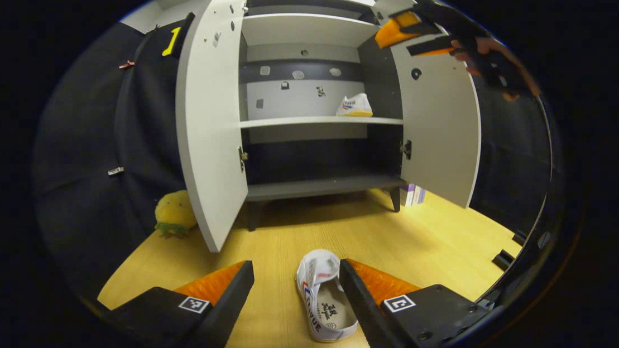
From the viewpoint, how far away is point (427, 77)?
1.006 ft

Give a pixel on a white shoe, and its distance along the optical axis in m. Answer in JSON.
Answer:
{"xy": [324, 295], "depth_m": 0.239}

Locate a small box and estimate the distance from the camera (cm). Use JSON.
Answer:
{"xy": [408, 194], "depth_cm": 56.2}

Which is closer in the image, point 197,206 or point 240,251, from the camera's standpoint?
point 197,206

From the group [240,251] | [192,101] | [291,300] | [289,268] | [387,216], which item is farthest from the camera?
[387,216]

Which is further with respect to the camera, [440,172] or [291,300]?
[440,172]

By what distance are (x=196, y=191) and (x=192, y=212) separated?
1.274ft

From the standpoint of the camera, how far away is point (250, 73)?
584mm

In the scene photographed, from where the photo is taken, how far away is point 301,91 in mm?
648

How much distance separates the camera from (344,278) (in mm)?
126

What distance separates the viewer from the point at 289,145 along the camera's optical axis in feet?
2.30

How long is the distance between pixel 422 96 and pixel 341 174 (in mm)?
376

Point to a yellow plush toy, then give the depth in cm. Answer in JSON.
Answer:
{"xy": [174, 213], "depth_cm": 42.5}

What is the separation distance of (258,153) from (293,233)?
39.3cm

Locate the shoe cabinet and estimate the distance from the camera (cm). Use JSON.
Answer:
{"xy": [306, 99], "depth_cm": 66.3}

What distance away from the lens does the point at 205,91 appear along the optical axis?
0.19m

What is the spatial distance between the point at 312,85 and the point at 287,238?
2.116 ft

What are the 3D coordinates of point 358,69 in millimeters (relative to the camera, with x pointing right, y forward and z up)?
(226, 649, 525)

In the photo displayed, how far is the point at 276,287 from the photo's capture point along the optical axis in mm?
272

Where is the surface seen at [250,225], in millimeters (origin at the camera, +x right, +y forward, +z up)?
(-165, 470, -166)

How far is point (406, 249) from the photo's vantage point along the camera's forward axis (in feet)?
1.18
